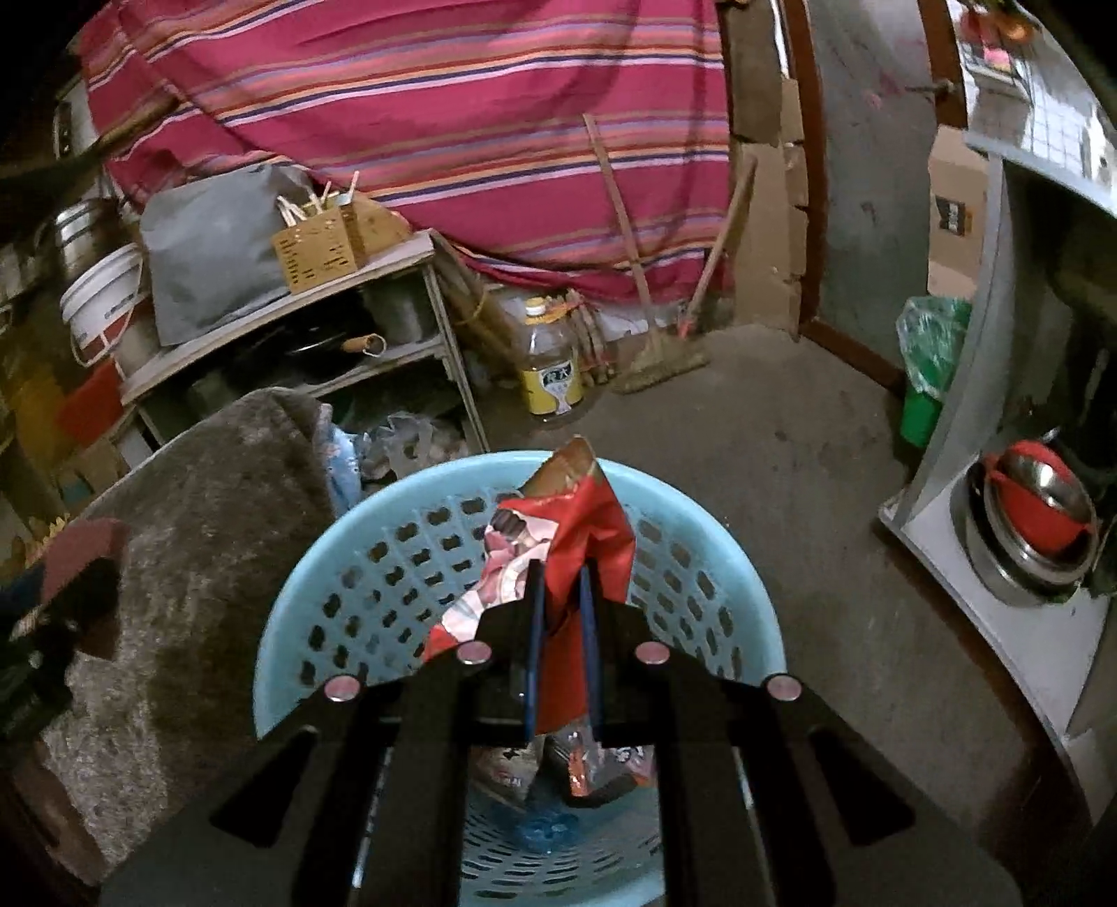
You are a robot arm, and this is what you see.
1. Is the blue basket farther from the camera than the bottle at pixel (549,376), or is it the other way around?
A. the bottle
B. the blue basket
A
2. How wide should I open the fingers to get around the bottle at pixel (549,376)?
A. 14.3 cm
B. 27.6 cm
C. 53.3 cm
A
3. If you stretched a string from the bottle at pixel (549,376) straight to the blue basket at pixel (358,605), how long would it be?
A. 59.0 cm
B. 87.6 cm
B
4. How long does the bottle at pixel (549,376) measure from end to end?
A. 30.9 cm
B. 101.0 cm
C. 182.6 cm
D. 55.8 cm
A
